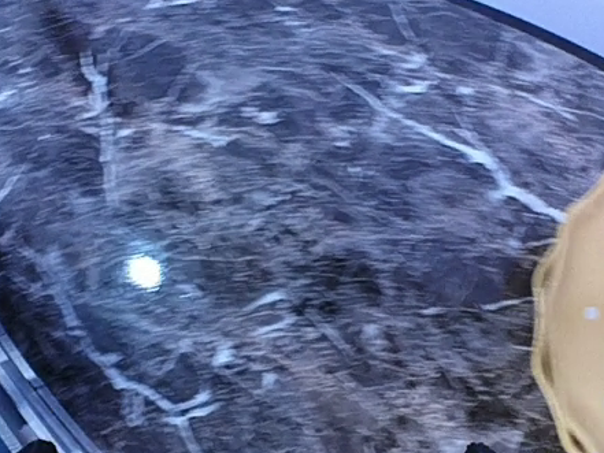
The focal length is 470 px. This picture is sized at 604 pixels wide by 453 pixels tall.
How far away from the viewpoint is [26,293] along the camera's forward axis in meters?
0.295

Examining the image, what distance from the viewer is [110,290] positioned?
0.290 m

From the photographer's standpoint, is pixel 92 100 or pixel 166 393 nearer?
pixel 166 393

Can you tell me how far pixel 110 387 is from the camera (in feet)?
0.876

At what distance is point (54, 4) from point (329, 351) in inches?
17.11

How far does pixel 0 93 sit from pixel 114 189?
19.0 cm

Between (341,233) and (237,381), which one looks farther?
(341,233)

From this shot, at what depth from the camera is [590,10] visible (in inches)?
12.18

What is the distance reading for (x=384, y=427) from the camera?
0.246m

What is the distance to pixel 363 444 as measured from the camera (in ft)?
0.799

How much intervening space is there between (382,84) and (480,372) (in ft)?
0.671

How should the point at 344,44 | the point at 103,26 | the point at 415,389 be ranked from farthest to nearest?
1. the point at 103,26
2. the point at 344,44
3. the point at 415,389

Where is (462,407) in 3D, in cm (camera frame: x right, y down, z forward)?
(9.3, 10.2, 24.5)

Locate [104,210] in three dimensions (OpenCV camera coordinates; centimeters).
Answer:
(-13.9, -1.2, 31.2)

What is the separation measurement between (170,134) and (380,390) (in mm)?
225

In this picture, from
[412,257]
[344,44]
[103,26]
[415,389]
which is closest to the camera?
[415,389]

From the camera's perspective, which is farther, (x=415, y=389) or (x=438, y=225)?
(x=438, y=225)

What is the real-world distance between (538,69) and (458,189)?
5.15 inches

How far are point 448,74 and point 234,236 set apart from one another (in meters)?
0.194

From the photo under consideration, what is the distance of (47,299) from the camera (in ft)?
0.959

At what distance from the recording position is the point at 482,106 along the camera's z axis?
0.311 m

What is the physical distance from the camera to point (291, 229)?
11.52 inches

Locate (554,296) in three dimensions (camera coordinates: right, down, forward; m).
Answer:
(0.130, 0.035, 0.216)
